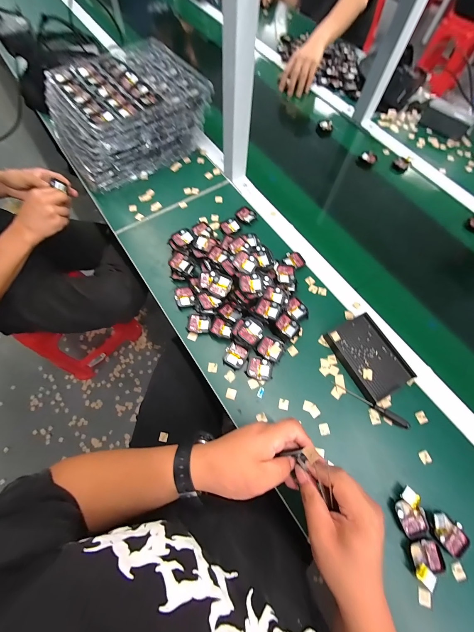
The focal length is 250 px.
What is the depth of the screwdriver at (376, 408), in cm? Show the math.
Opposite edges: (341, 386), (407, 429)
Real size parallel to the image plane ≈ 13.3 cm
Size in the image = √((407 − 341)² + (429 − 386)²) = 79 px
Depth = focal length × real size ÷ size in the image = 250 × 13.3 ÷ 79 = 42.1 cm
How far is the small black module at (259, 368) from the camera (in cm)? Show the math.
Opposite edges: (246, 364), (271, 374)
Real size parallel to the image plane ≈ 4.6 cm
Size in the image = √((271 − 246)² + (374 − 364)²) = 27 px
Depth = focal length × real size ÷ size in the image = 250 × 4.6 ÷ 27 = 42.6 cm
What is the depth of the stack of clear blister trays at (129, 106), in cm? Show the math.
Opposite edges: (57, 140), (210, 82)
Real size parallel to the image plane ≈ 39.8 cm
Size in the image = √((210 − 57)² + (140 − 82)²) = 164 px
Depth = focal length × real size ÷ size in the image = 250 × 39.8 ÷ 164 = 60.7 cm
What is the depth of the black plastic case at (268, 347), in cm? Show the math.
Opposite edges: (259, 342), (282, 355)
Real size parallel to the image plane ≈ 4.7 cm
Size in the image = √((282 − 259)² + (355 − 342)²) = 26 px
Depth = focal length × real size ÷ size in the image = 250 × 4.7 ÷ 26 = 45.2 cm
